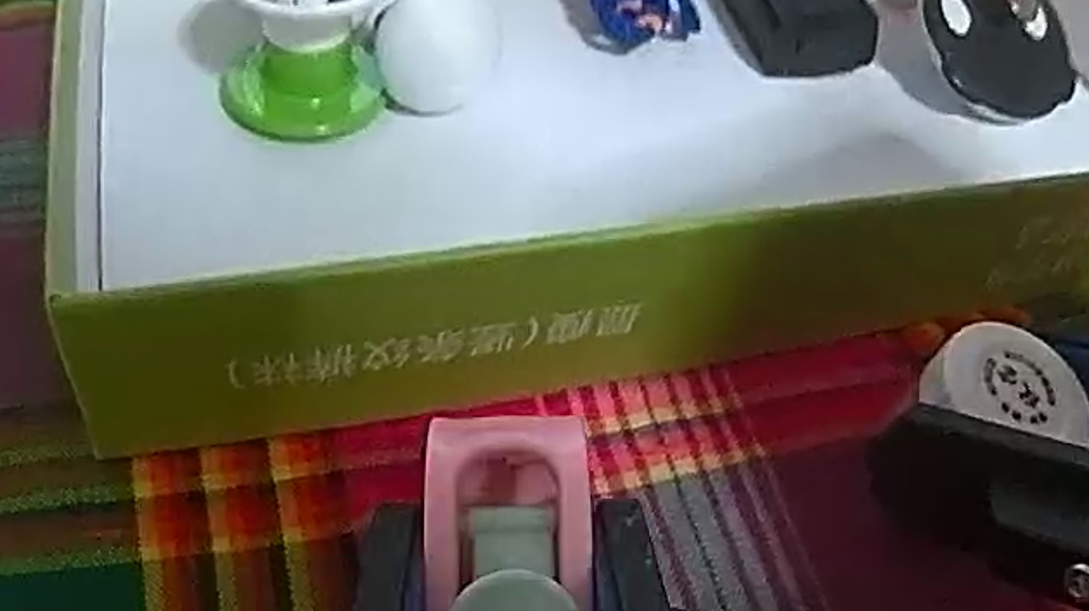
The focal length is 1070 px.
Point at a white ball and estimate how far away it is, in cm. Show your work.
Pixel: (440, 42)
Opposite edges: (376, 46), (499, 46)
Size in pixels = 499 - 376 = 123 px
True size ≈ 2.4 cm
Distance = focal length * true size / size in pixels = 1070 * 2.4 / 123 = 20.9 cm
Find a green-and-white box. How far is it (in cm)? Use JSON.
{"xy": [575, 284], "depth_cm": 14.2}
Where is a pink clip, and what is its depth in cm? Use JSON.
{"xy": [480, 457], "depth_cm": 11.3}
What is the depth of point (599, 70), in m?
0.220
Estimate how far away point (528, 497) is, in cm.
11.3
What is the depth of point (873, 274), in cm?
16.1
